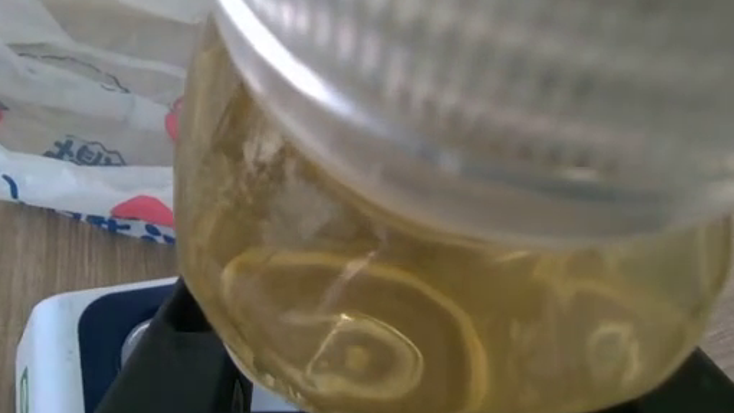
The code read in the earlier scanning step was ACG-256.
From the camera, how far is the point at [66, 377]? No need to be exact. Approximately 134 mm.
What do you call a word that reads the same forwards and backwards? A palindrome
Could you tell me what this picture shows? A close-up of a glass jar of yellowish contents with a silver metal lid, held by dark gripper fingers, with a printed plastic bag and a white and dark blue object behind it.
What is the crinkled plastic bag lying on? The brown wood-look surface
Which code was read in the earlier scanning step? The code read earlier was ACG-256.
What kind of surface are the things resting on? They are on a brownish surface that looks like wood grain.
